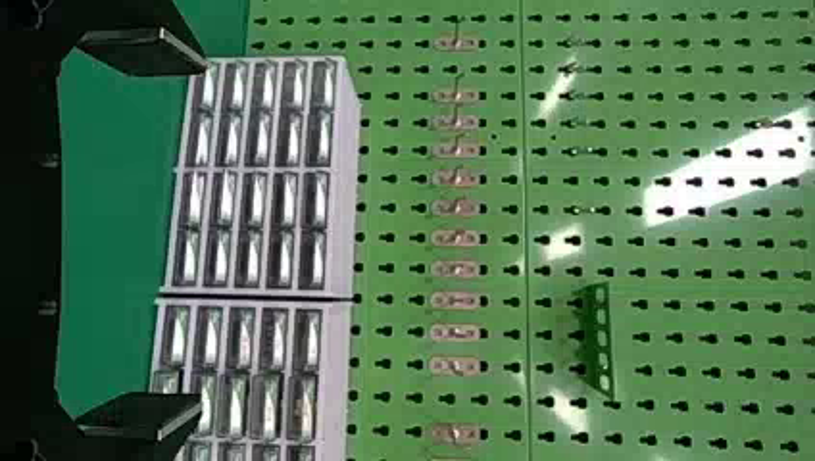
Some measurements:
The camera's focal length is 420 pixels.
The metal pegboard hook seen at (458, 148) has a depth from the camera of 27.4 inches.
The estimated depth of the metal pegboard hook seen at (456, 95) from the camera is 28.0 inches.
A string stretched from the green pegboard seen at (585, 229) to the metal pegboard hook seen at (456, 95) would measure 12.2 inches.
